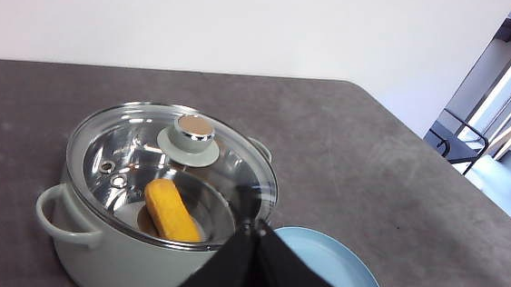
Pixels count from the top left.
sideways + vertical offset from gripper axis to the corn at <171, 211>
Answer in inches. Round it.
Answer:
Left by 4 inches / down by 7 inches.
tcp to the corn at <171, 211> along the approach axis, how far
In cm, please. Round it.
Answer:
31 centimetres.
